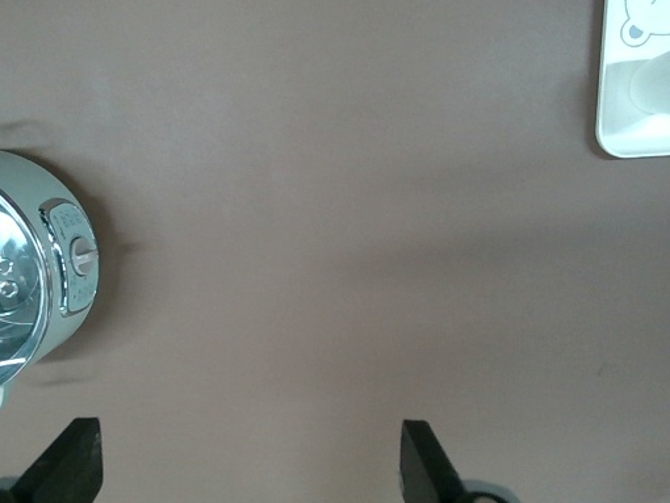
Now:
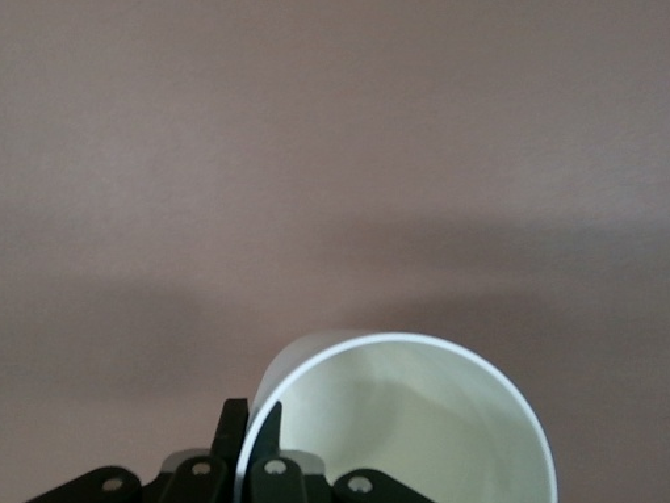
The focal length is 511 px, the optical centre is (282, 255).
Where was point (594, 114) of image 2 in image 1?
[457, 26]
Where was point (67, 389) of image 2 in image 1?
[209, 227]
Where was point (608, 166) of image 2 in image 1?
[469, 52]
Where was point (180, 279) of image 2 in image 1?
[258, 156]
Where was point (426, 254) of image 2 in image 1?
[383, 117]
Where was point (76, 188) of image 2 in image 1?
[195, 119]
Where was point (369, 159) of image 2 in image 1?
[345, 73]
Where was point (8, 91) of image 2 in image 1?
[150, 74]
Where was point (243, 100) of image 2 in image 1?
[274, 55]
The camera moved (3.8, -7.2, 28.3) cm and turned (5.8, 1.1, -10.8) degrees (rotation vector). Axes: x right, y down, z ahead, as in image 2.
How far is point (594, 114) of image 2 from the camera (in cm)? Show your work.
Match in image 1: (457, 26)
Lens distortion: small
With the camera's turn undone = (457, 26) rotated by (-5.8, -1.1, 10.8) degrees = (474, 120)
Disparity in x = 474 - 594 = -120 px
Pixels from centre = 474 - 282 = 192 px
Depth = (focal length * move right - pixels from centre * move ahead) / disparity = (511 * 3.8 - 192 * 28.3) / (-120) = (1941.8 - 5433.6) / (-120) = -3491.8 / (-120) = 29.1 cm
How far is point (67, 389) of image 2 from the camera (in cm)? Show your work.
Match in image 1: (209, 227)
Lens distortion: small
With the camera's turn undone = (209, 227) rotated by (-5.8, -1.1, 10.8) degrees = (201, 264)
Disparity in x = 201 - 67 = 134 px
Pixels from centre = 201 - 282 = -81 px
Depth = (focal length * move right - pixels from centre * move ahead) / disparity = (511 * 3.8 - (-81) * 28.3) / 134 = (1941.8 - (-2292.3)) / 134 = 4234.1 / 134 = 31.6 cm
